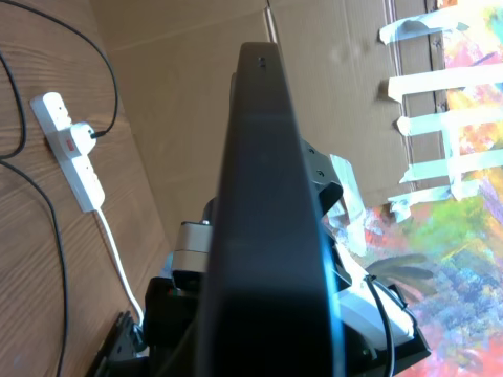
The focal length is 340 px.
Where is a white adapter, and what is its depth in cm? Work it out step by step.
Location: (71, 141)
Edge pixels: (49, 93), (102, 201)
Size in pixels = √((102 − 49)² + (201 − 93)²) = 120 px
Real size ≈ 20.0 cm
Depth = focal length × real size / size in pixels = 340 × 20.0 / 120 = 56.7 cm
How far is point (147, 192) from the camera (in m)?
0.948
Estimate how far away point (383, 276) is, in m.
1.044
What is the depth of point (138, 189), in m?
0.890
